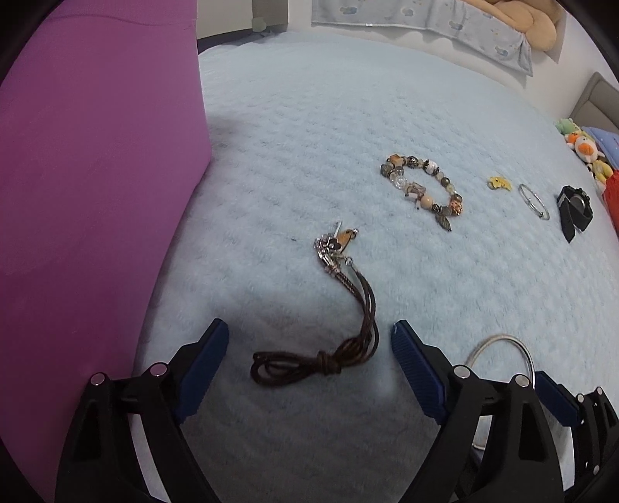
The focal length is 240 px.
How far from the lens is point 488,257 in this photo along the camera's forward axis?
0.432 feet

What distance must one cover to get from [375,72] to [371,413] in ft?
1.63

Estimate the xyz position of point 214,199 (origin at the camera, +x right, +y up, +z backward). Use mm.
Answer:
(-65, 41, -151)

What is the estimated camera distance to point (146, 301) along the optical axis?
100mm

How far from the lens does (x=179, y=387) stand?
6.1 centimetres

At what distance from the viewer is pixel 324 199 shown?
0.15m

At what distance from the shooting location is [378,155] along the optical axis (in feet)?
0.59

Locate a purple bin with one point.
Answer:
(88,194)

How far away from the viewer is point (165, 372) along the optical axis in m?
0.06

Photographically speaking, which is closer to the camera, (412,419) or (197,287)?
(412,419)

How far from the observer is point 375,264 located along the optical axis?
0.418 ft

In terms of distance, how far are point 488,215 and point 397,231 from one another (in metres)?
0.10

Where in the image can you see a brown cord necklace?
(330, 363)

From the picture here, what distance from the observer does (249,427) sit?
0.08m

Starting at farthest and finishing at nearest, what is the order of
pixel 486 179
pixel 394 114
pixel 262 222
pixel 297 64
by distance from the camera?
1. pixel 297 64
2. pixel 394 114
3. pixel 486 179
4. pixel 262 222

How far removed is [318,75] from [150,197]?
0.35m

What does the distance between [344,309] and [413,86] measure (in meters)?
0.41

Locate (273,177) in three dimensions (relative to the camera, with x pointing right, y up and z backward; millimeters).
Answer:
(-26, 59, -162)

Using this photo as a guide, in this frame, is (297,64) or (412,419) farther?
(297,64)
